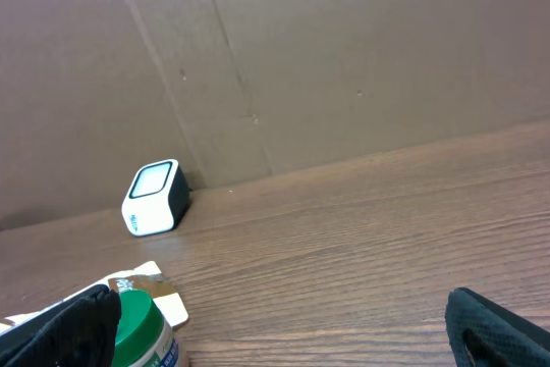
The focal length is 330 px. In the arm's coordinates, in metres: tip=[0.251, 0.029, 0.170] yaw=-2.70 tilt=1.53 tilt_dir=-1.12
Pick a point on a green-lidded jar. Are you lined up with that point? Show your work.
Green-lidded jar: pixel (146, 345)
Where the gripper would land if lowered vertically: below the picture
Offset right in the picture ≈ -0.148 m
Offset up in the picture ≈ 0.100 m
Picture right, in the arm's axes = (cos(yaw), sin(yaw)) = (cos(-2.70), sin(-2.70)) = (-0.904, -0.427)
Picture up, in the arm's axes = (-sin(yaw), cos(yaw)) = (0.427, -0.904)
Move = offset right × picture right + offset up × picture up = -0.148 × (-0.904, -0.427) + 0.100 × (0.427, -0.904) = (0.176, -0.027) m
Target = tip + move = (0.251, 0.029) + (0.176, -0.027) = (0.427, 0.002) m
Distance to move = √(0.176² + (-0.027)²) = 0.178 m
Lined up (within 0.02 m)? 0.178 ≥ 0.02, so no
